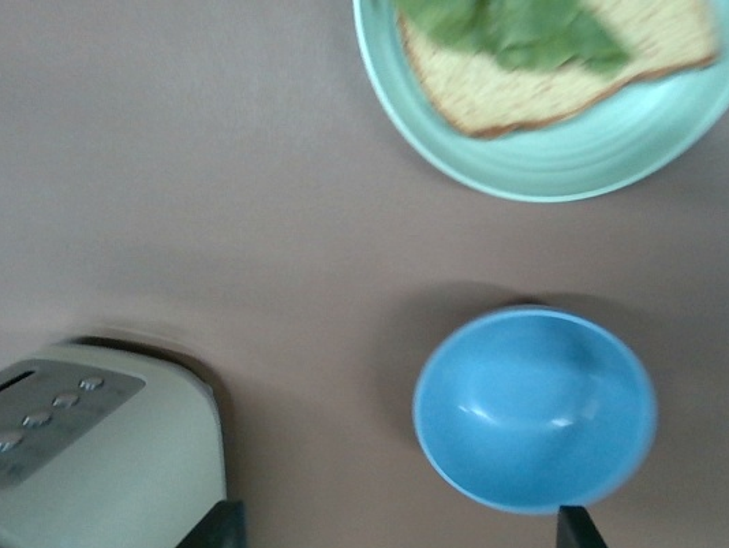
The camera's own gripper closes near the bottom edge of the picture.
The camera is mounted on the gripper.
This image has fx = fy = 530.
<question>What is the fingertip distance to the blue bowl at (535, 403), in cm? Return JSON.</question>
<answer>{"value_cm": 20.5}</answer>
